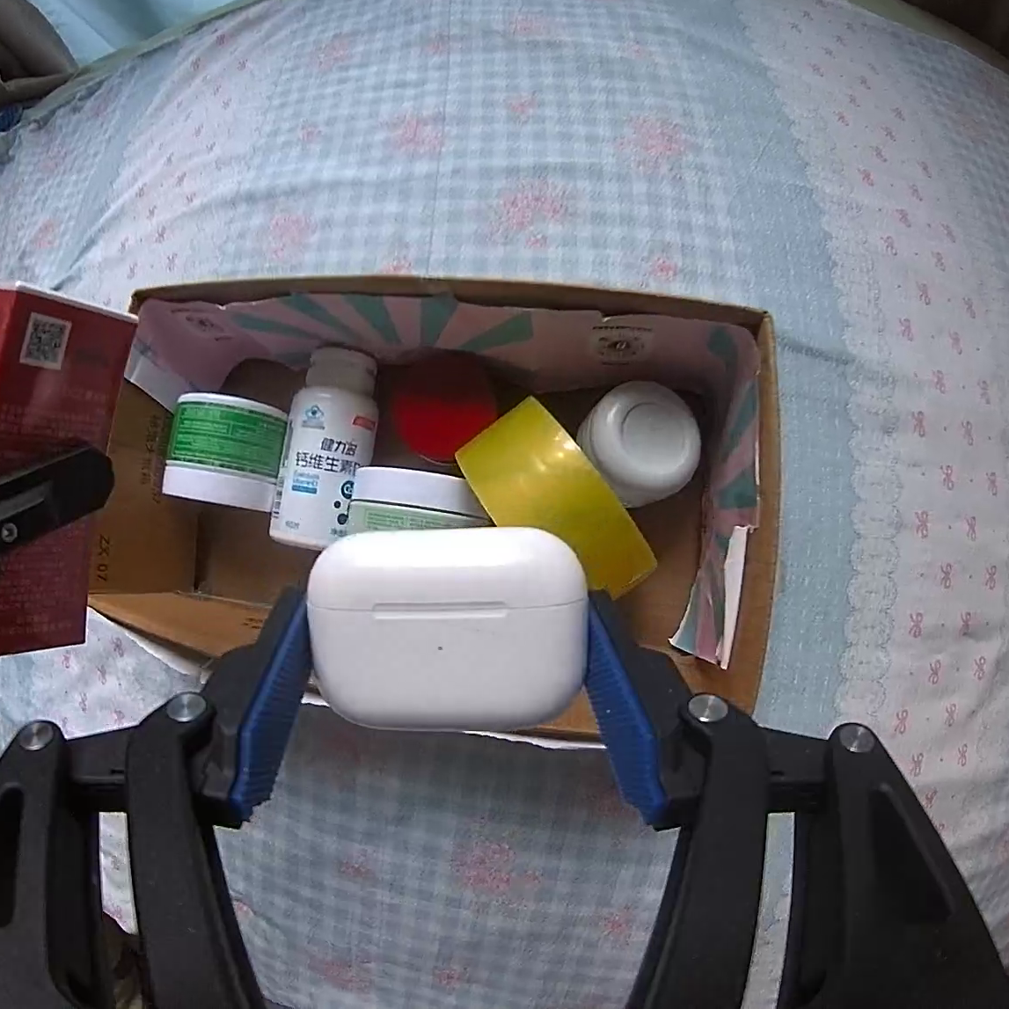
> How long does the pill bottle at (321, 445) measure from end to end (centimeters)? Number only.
10.6
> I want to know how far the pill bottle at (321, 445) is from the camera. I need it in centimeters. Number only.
26.6
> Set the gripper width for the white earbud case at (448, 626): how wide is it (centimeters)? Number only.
5.3
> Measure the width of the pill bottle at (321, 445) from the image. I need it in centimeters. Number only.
4.5
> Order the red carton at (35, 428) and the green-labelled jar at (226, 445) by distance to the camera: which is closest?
red carton
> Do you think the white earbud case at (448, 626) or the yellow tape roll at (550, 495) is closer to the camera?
white earbud case
